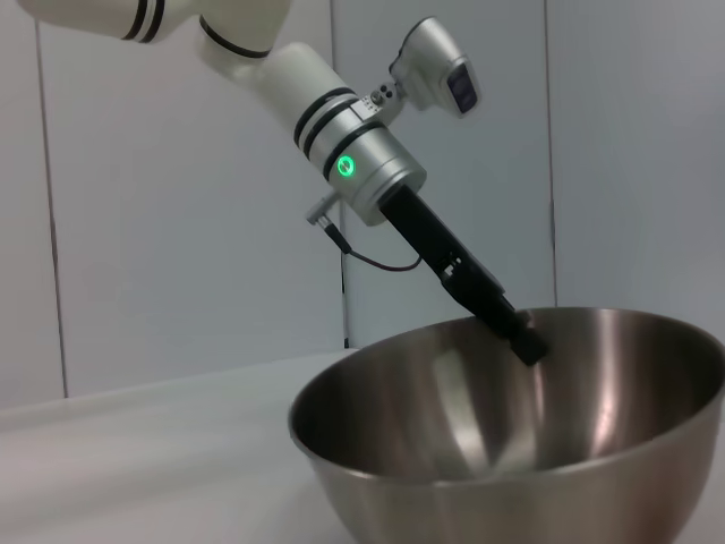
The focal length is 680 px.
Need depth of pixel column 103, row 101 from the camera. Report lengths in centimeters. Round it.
82cm
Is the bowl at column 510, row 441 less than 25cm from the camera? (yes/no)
no
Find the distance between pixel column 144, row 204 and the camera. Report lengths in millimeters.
854mm
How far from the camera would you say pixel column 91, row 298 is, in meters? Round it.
0.82m
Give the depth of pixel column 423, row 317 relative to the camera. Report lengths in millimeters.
915mm
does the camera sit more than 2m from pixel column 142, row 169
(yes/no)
no
